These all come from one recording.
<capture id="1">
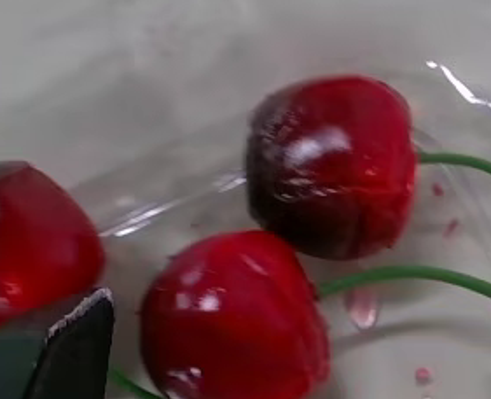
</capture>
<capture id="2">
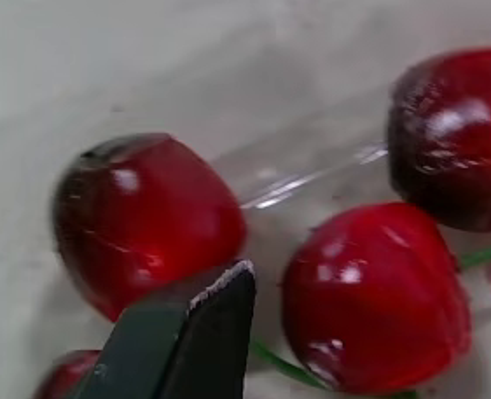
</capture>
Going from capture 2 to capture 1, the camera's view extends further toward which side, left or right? right
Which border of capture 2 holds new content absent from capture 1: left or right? left
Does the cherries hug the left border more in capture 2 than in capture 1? no
